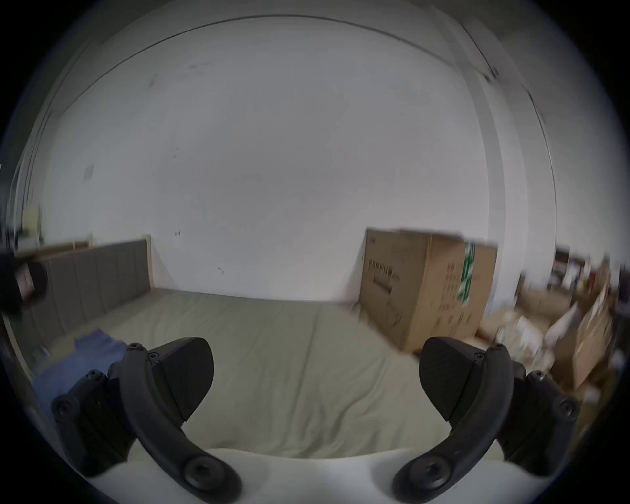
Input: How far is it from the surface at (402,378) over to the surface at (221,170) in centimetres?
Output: about 140.0 cm
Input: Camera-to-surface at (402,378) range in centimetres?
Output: about 49.8 cm
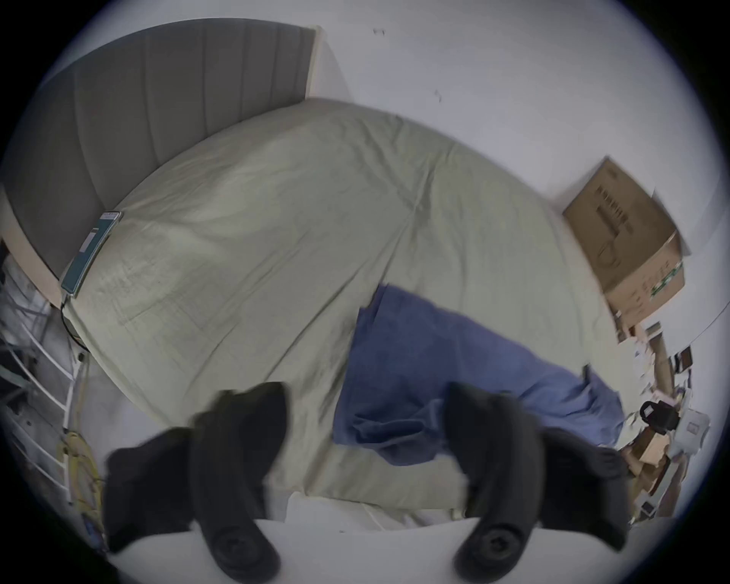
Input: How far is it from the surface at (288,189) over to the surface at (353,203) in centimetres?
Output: about 10.4 cm
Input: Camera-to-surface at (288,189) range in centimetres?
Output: about 29.7 cm
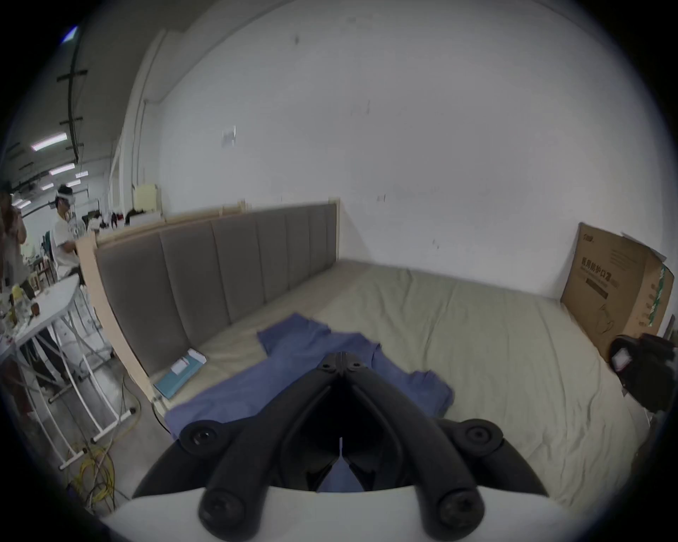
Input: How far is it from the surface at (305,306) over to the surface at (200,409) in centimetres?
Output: about 48.9 cm
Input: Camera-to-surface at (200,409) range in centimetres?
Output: about 28.3 cm
